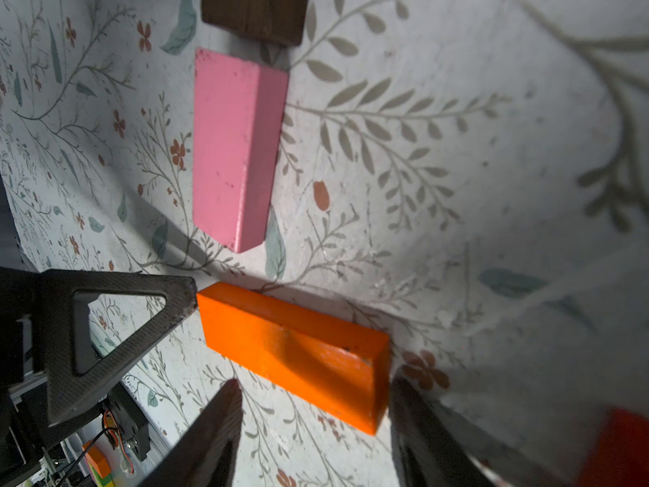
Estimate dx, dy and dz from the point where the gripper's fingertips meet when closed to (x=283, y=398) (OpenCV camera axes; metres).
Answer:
(-0.019, 0.023, 0.041)

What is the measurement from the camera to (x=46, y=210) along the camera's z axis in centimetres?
28.3

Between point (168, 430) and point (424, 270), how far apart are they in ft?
0.94

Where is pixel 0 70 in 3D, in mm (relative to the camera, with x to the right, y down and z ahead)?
(-309, -154, 249)

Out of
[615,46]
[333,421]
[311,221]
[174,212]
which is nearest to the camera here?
[615,46]

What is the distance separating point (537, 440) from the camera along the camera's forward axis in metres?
0.08

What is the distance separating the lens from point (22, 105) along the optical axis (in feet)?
0.79

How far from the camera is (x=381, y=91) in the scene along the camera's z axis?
2.88 inches

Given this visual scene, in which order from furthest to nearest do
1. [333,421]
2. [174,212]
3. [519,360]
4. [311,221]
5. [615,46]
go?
[174,212], [333,421], [311,221], [519,360], [615,46]

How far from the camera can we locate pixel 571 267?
62mm

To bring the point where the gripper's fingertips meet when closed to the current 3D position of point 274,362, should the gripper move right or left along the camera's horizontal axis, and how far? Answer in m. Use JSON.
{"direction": "left", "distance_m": 0.018}

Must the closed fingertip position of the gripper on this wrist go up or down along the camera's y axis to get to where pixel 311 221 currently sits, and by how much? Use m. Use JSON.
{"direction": "up", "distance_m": 0.056}

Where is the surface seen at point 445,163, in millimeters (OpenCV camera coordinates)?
(31, -19, 70)

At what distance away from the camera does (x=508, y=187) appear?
6.4 cm

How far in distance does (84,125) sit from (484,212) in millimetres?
239

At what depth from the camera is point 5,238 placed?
1.377 feet

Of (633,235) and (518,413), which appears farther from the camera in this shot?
(518,413)

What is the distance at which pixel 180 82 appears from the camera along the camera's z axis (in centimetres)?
11.5

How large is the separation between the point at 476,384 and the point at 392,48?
3.52 inches

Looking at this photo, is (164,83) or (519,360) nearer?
(519,360)

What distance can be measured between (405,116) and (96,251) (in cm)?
27.2

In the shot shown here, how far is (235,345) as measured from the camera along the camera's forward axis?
0.12m

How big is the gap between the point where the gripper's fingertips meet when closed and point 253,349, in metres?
0.03

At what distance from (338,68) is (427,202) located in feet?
0.14

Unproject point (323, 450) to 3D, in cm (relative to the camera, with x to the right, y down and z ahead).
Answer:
(-0.1, 9.0, 13.0)

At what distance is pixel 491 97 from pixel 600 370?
6.3 cm

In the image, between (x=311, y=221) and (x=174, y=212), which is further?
(x=174, y=212)
